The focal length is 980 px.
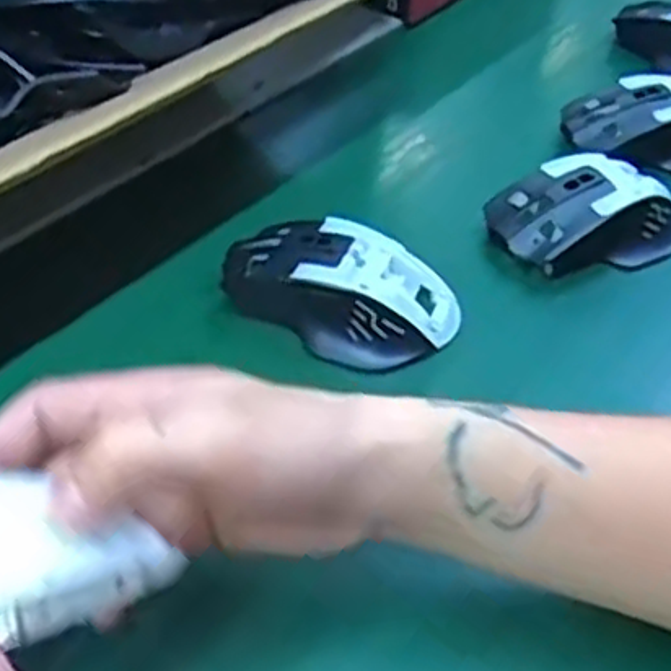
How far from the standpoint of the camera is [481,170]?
2.159ft

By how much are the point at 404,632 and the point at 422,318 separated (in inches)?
5.62

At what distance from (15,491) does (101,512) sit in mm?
32

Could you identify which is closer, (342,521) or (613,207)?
(342,521)

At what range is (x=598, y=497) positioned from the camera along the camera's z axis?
0.318 meters

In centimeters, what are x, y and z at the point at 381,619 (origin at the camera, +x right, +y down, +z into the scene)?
(1.9, 11.4, 40.1)

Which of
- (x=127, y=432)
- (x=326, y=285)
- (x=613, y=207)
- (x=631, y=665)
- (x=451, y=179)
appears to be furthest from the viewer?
(x=451, y=179)

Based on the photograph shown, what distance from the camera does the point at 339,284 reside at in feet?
1.478

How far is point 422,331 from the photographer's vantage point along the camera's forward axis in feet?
1.520

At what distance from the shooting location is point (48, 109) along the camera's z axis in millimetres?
460

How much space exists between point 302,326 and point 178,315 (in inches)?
3.02

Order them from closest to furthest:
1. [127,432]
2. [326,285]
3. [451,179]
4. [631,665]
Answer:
[127,432], [631,665], [326,285], [451,179]

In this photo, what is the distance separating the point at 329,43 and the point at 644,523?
0.436 m

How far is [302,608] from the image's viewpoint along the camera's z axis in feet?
1.319

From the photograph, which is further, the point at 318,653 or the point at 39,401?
the point at 318,653

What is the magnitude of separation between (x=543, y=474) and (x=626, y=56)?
1.447 ft

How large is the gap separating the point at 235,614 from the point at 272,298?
0.475ft

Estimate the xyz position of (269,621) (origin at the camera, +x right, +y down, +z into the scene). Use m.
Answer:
(-0.026, 0.114, 0.401)

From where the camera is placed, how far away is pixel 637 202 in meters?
0.515

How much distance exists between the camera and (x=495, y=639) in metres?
0.397

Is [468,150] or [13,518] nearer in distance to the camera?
[13,518]

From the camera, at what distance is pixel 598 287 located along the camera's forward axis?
0.520m

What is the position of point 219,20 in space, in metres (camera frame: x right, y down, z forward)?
(-0.060, -0.162, 0.499)
